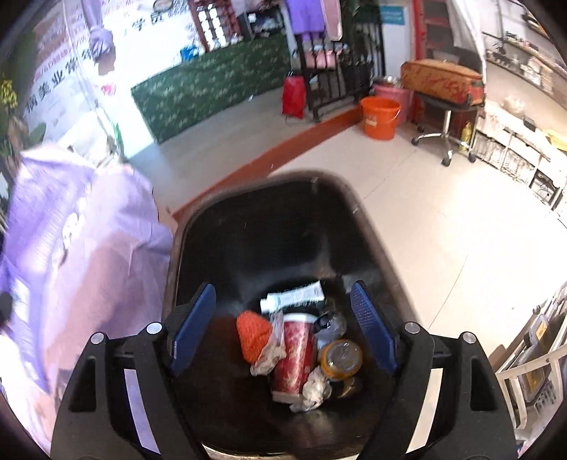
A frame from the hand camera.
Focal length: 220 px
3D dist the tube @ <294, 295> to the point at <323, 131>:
131.6 cm
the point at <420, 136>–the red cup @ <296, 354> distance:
157.7 cm
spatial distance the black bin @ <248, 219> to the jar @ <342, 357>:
23.3 cm
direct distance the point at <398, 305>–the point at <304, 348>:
22.8 cm
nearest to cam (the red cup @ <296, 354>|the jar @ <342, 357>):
The jar
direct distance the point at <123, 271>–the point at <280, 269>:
27.1 cm
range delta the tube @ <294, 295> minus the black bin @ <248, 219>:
13.1 cm
